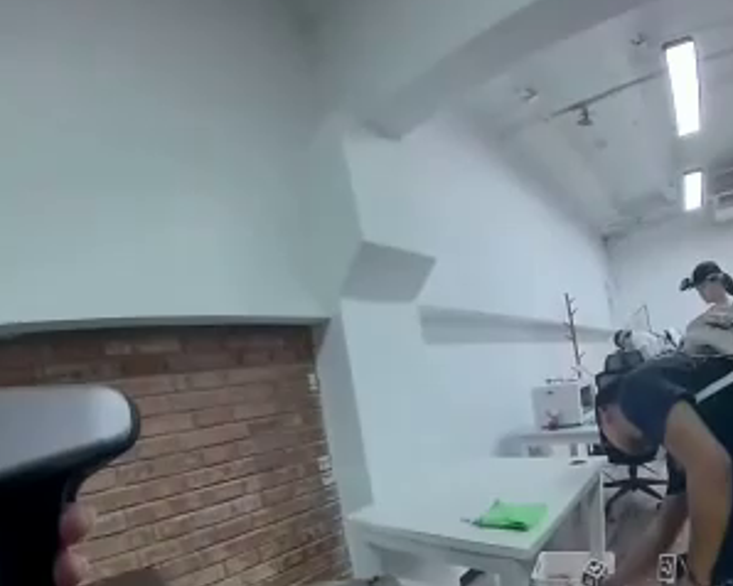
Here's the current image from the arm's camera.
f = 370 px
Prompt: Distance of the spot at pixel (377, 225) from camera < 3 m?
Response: Yes.

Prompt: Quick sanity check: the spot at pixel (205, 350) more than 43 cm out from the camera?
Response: Yes.

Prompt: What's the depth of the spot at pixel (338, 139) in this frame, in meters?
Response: Its depth is about 1.302 m.

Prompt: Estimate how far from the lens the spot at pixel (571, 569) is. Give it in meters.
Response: Roughly 1.169 m from the viewpoint.

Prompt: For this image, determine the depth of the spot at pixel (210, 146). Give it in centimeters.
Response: Estimated at 115.3 cm.

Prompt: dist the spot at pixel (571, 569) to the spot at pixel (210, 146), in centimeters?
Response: About 212.1 cm apart.

